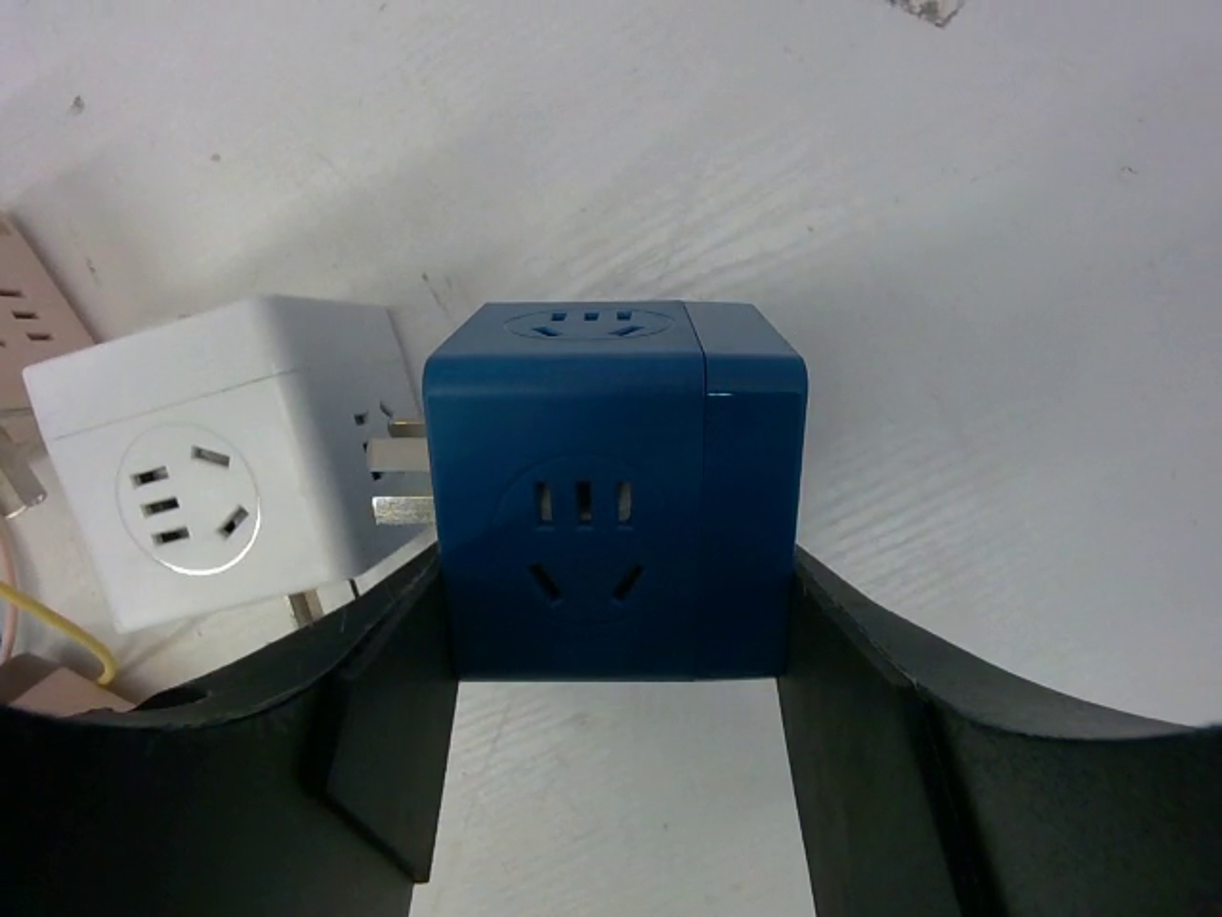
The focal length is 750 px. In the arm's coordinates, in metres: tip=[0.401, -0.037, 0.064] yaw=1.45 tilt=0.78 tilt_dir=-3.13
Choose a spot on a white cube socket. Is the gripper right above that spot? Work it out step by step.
White cube socket: at (210, 478)
Going straight down, the gripper lands at: (619, 560)
Offset right in the image ≈ -0.080 m
Offset up in the image ≈ 0.015 m
Image right, in the arm's axes = (cos(yaw), sin(yaw)) = (cos(1.45), sin(1.45)) = (0.121, 0.993)
Image up, in the arm's axes = (-sin(yaw), cos(yaw)) = (-0.993, 0.121)
Move = offset right × image right + offset up × image up = -0.080 × (0.121, 0.993) + 0.015 × (-0.993, 0.121) = (-0.025, -0.078) m
Goal = tip + move = (0.401, -0.037) + (-0.025, -0.078) = (0.376, -0.115) m
Distance to move = √((-0.025)² + (-0.078)²) = 0.082 m
Lined up (within 0.02 m)? 0.082 ≥ 0.02, so no
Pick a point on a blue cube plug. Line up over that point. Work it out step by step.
Blue cube plug: at (611, 507)
Going straight down, the gripper lands at: (619, 560)
Offset right in the image ≈ 0.003 m
Offset up in the image ≈ 0.015 m
Image right, in the arm's axes = (cos(yaw), sin(yaw)) = (cos(1.45), sin(1.45)) = (0.121, 0.993)
Image up, in the arm's axes = (-sin(yaw), cos(yaw)) = (-0.993, 0.121)
Move = offset right × image right + offset up × image up = 0.003 × (0.121, 0.993) + 0.015 × (-0.993, 0.121) = (-0.015, 0.005) m
Goal = tip + move = (0.401, -0.037) + (-0.015, 0.005) = (0.386, -0.032) m
Distance to move = √((-0.015)² + 0.005²) = 0.016 m
Lined up before the move (within 0.02 m)? 0.016 < 0.02, so yes
